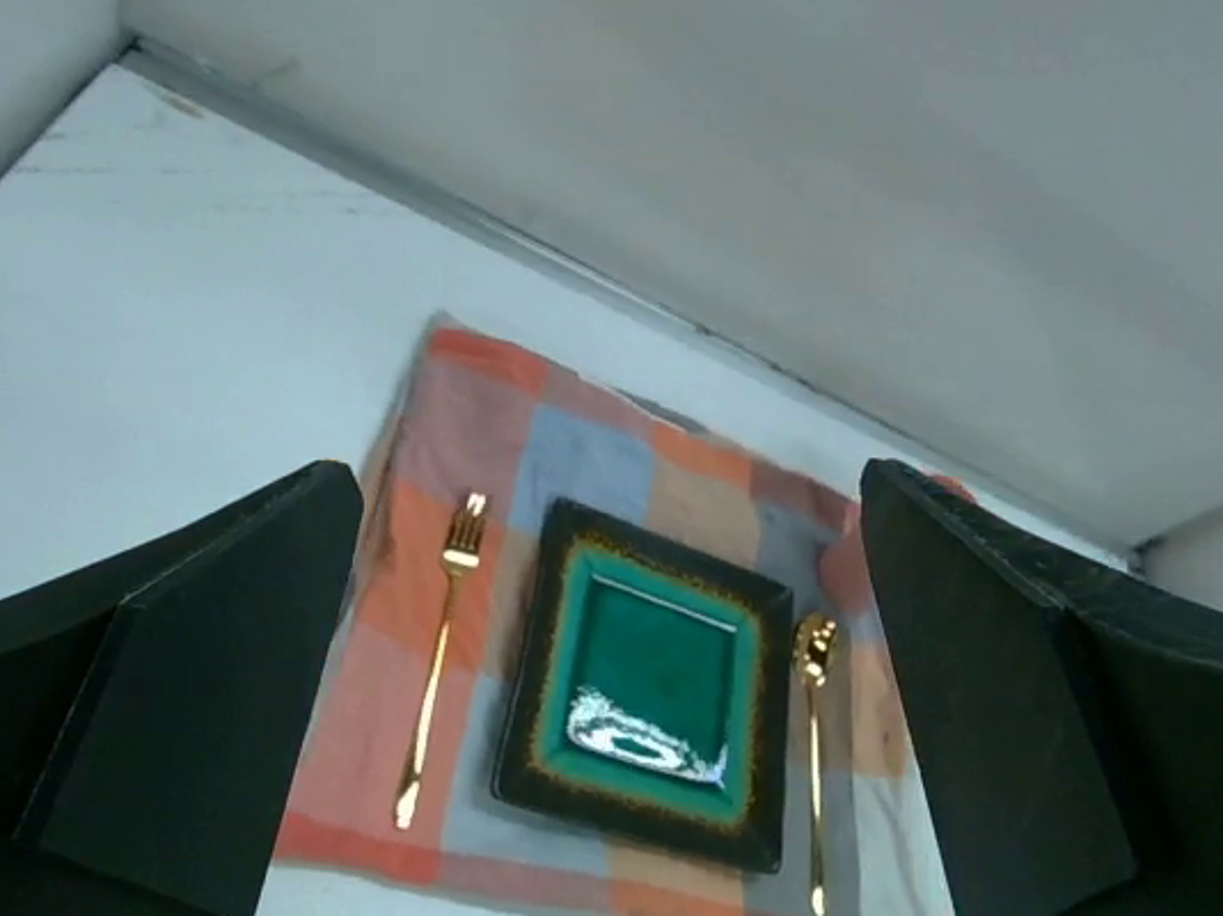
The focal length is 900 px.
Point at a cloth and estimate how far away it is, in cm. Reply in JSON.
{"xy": [498, 422], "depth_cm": 65.0}
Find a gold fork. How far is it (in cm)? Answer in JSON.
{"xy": [466, 527], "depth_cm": 59.8}
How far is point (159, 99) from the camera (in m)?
0.664
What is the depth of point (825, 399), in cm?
86.9
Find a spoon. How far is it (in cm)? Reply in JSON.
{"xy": [818, 630], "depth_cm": 70.0}
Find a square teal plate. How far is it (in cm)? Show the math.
Location: (649, 699)
Endpoints: (633, 837), (691, 550)
Apparent size = √((691 - 633)² + (837 - 550)²) = 293 px
Real size ≈ 20.0 cm
Distance = focal length × real size / apparent size = 900 × 20.0 / 293 = 61.4 cm
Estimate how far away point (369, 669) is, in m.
0.521
